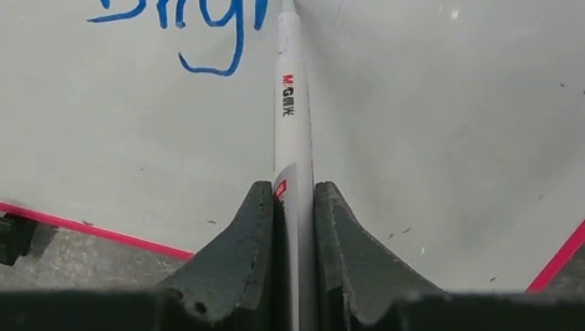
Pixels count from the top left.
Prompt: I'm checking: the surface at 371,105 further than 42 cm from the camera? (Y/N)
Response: N

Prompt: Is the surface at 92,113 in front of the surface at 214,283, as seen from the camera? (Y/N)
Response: N

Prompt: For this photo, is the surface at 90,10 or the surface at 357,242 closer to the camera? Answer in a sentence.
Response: Out of the surface at 90,10 and the surface at 357,242, closest to the camera is the surface at 357,242.

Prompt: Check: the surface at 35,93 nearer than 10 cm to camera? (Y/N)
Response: N

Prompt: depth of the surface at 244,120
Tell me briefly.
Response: The surface at 244,120 sits 21.8 cm from the camera.

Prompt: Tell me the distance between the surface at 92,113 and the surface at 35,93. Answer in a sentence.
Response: Taking depth into account, the surface at 92,113 and the surface at 35,93 are 2.6 cm apart.

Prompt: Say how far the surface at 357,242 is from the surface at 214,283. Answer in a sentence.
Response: The distance of the surface at 357,242 from the surface at 214,283 is about 3.0 cm.

